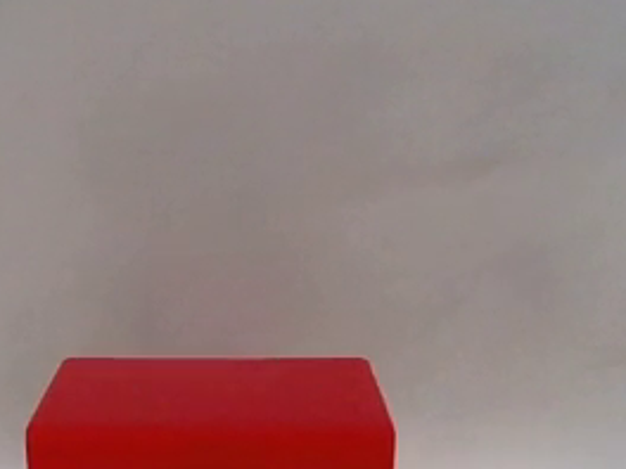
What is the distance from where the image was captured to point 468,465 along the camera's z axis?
0.147m

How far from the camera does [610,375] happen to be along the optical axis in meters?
0.150

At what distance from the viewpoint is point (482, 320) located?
14.6 cm

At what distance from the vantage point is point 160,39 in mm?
136

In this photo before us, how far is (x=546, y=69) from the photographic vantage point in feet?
0.475

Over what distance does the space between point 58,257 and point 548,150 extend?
0.247 feet

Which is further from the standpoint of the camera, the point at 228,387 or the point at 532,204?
the point at 532,204

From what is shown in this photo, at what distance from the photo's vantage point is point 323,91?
140 mm

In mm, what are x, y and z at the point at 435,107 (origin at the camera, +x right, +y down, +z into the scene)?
(18, -19, 142)

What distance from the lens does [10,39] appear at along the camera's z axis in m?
0.132

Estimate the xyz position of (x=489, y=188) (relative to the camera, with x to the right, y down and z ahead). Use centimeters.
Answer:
(2.6, -0.7, 14.5)

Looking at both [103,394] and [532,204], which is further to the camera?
[532,204]

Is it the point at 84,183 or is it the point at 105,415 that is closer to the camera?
the point at 105,415

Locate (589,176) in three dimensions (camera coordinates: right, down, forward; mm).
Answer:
(41, -8, 147)

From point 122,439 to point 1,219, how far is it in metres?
0.067

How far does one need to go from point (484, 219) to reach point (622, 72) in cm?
3.0

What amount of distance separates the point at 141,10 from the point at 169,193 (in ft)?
0.087

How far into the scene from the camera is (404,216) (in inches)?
5.63

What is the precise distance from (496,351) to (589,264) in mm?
19

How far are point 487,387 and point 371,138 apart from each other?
0.043 metres

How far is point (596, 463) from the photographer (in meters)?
0.151
